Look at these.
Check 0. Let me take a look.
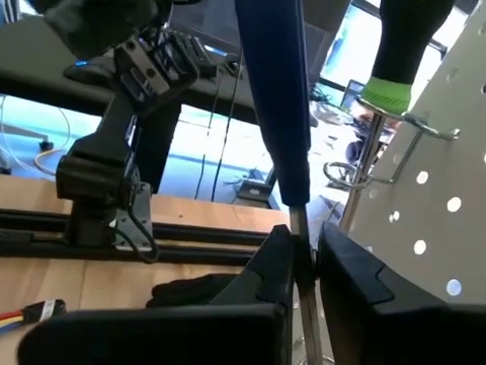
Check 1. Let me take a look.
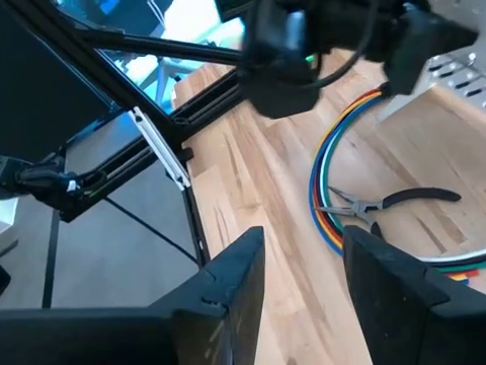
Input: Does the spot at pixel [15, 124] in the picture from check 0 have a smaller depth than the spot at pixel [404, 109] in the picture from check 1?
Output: No
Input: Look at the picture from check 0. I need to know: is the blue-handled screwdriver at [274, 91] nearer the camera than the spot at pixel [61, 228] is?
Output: Yes
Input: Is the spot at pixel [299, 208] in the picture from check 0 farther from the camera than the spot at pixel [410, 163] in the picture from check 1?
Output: No
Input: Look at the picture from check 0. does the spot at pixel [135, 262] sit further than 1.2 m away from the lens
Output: No
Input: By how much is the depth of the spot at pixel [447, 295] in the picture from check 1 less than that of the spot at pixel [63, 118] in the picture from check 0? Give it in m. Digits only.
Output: 2.314
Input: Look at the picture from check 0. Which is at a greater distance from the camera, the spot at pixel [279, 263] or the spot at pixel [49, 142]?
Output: spot at pixel [49, 142]
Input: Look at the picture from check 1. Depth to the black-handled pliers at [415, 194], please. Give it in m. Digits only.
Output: 0.343
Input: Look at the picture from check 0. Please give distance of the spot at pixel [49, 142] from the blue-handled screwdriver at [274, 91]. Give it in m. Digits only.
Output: 2.334
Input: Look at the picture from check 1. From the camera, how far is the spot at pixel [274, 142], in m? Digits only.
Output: 0.494
